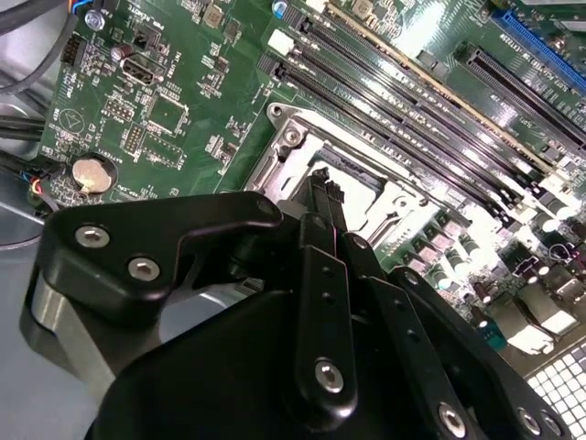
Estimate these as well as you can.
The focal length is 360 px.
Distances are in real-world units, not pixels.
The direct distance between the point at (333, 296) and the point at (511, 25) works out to 14 centimeters.
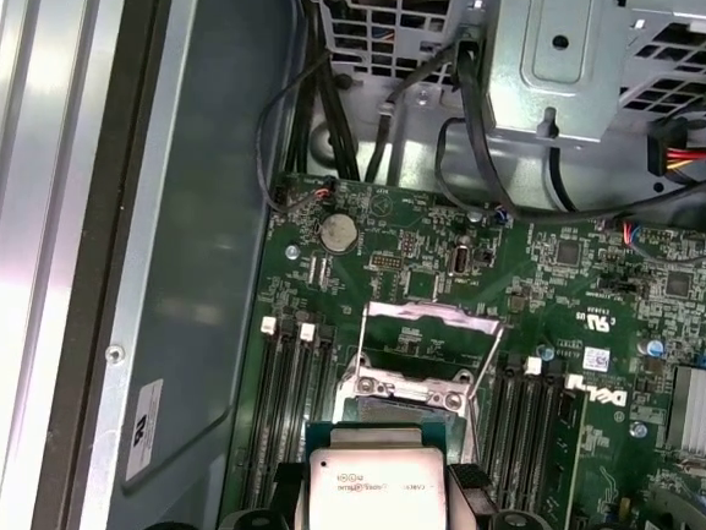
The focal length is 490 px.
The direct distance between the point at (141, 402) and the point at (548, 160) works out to 23 centimeters.
